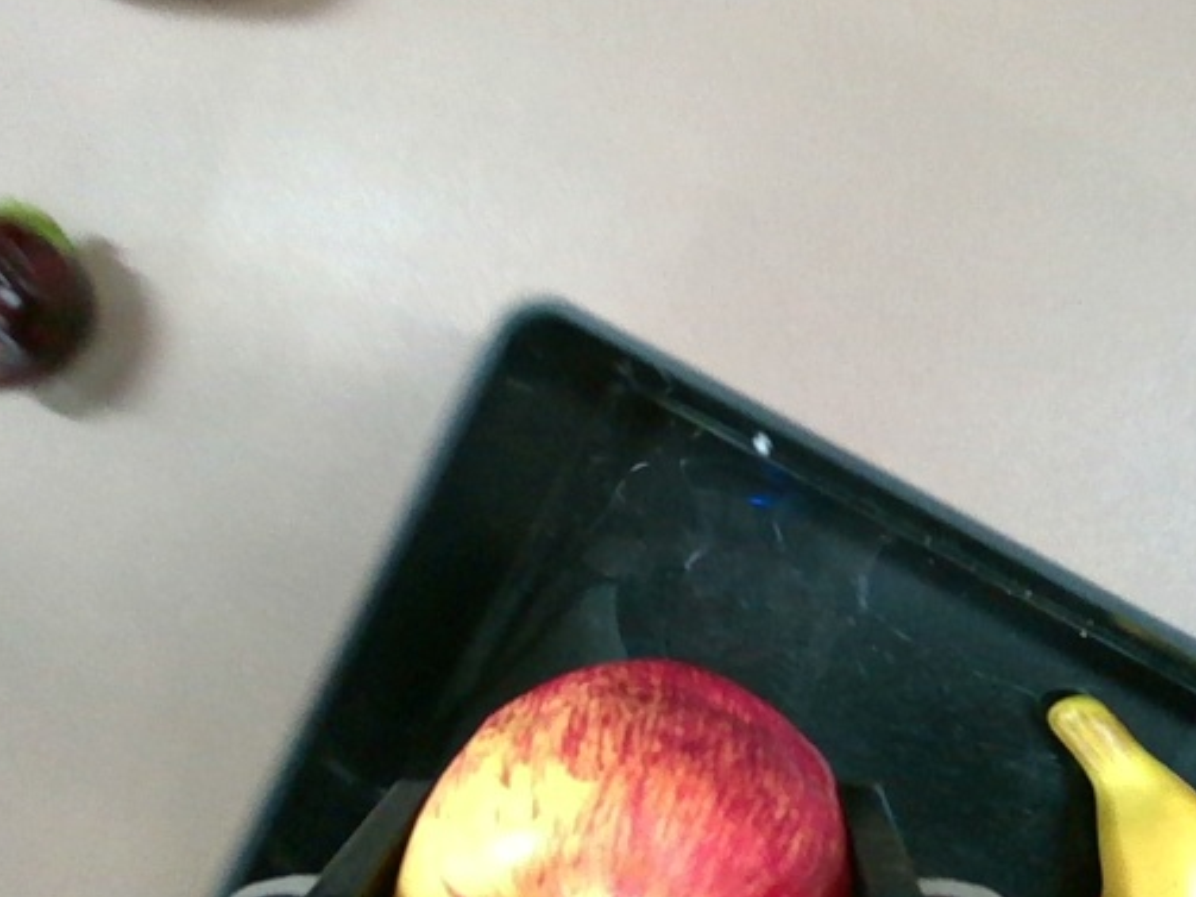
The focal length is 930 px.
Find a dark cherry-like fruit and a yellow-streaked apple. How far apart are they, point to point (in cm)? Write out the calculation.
Dark cherry-like fruit: pixel (5, 281), depth ≈ 29.3 cm
Yellow-streaked apple: pixel (624, 893), depth ≈ 12.0 cm
Offset in the image plane ≈ 24.4 cm
Depth offset = 29.3 - 12.0 = 17.3 cm
Total distance = √(offset in the image plane² + depth offset²) = √(24.4² + 17.3²) = 29.9 cm
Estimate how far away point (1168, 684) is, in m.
0.30
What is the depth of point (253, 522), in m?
0.34
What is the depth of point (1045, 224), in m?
0.30
